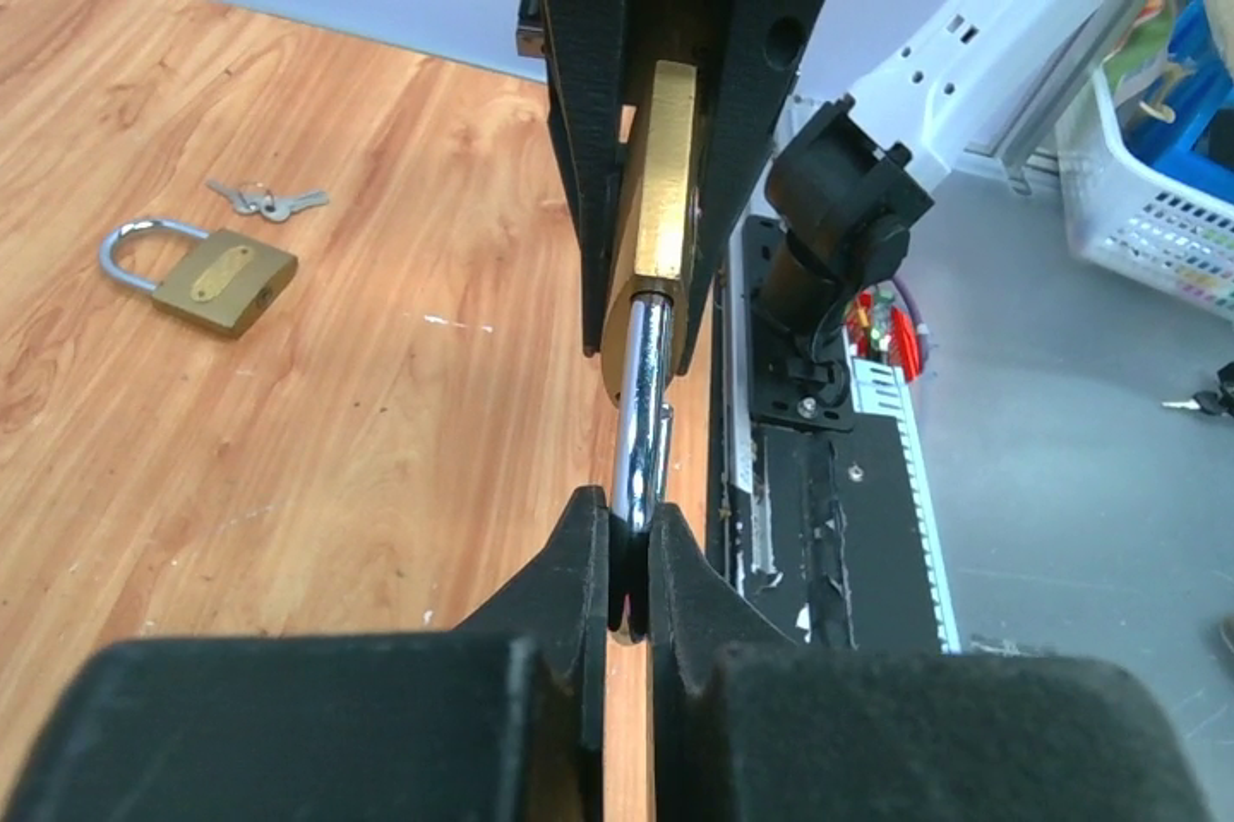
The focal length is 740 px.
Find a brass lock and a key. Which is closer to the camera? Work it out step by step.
Brass lock: pixel (228, 278), depth ≈ 42.4 cm
Key: pixel (280, 206), depth ≈ 48.1 cm
Depths: 42.4 < 48.1
Closer to the camera: brass lock
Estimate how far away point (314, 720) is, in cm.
3.2
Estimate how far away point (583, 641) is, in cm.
7.6
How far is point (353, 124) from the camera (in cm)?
55.1
